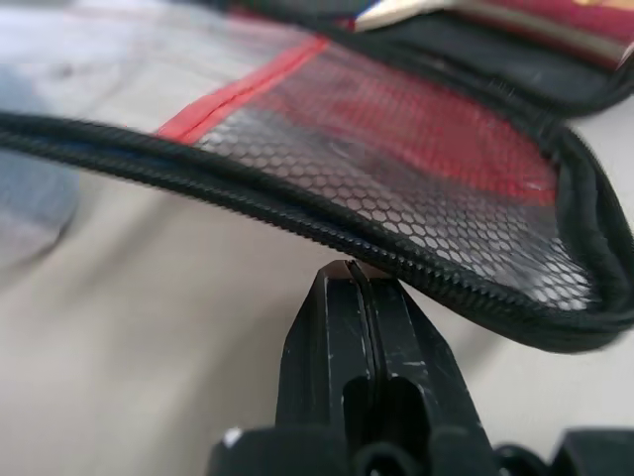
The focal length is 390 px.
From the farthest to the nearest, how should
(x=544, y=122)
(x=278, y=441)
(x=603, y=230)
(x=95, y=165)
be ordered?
(x=544, y=122) > (x=603, y=230) > (x=95, y=165) > (x=278, y=441)

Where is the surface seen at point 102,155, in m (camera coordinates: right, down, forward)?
(-0.039, -0.015, 0.070)

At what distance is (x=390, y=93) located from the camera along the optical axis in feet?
0.521

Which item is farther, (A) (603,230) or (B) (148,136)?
(A) (603,230)

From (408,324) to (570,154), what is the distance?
0.370 ft

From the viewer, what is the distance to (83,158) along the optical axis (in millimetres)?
70

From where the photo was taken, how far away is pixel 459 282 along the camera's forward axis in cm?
7.1

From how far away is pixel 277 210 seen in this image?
0.236 ft

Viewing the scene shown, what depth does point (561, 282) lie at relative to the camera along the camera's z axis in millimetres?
94

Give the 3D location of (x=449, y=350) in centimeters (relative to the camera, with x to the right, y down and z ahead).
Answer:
(2.2, 1.9, 6.6)

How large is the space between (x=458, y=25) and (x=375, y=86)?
0.074 meters

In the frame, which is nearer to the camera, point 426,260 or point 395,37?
point 426,260

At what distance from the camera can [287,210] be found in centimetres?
7.2

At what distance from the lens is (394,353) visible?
6.2 centimetres

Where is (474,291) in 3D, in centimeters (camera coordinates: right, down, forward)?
(2.8, 0.9, 7.0)

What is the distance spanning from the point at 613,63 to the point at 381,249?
177 mm

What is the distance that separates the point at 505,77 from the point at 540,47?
0.106 feet

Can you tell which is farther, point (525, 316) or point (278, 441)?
point (525, 316)

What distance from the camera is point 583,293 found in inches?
3.48

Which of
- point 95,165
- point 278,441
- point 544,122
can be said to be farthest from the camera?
point 544,122

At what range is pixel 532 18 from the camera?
0.598 ft

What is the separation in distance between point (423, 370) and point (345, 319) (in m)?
0.015

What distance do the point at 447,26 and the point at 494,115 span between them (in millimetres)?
70
